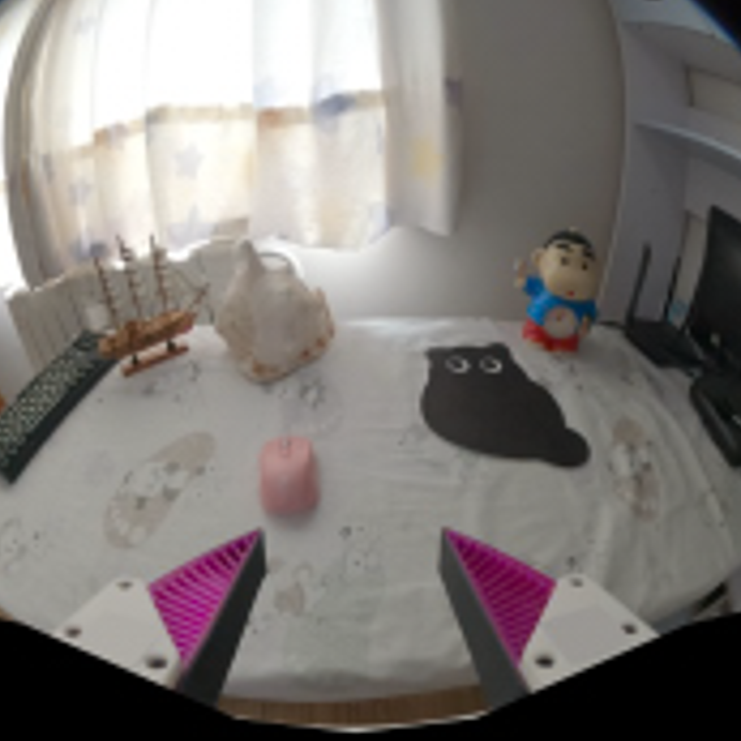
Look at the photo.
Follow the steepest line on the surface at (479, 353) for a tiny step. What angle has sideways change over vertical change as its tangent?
90 degrees
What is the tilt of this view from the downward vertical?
53 degrees
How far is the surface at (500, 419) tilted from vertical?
90 degrees
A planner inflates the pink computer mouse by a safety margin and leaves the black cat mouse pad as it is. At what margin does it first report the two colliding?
16.3 cm
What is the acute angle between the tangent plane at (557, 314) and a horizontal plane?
89 degrees
